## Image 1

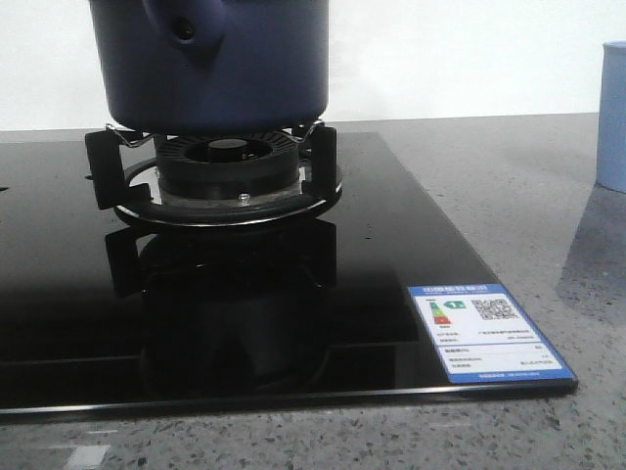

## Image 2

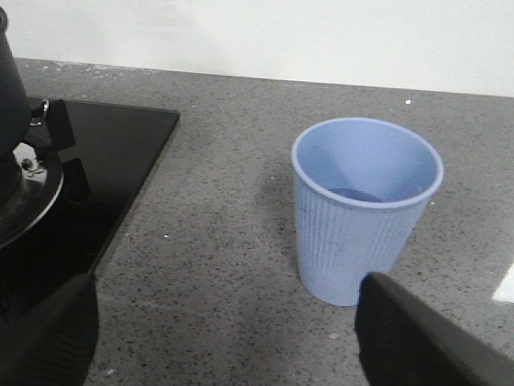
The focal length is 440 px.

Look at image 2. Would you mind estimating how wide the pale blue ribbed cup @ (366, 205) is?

7.6 centimeters.

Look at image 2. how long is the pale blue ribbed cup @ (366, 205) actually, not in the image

11.9 centimeters.

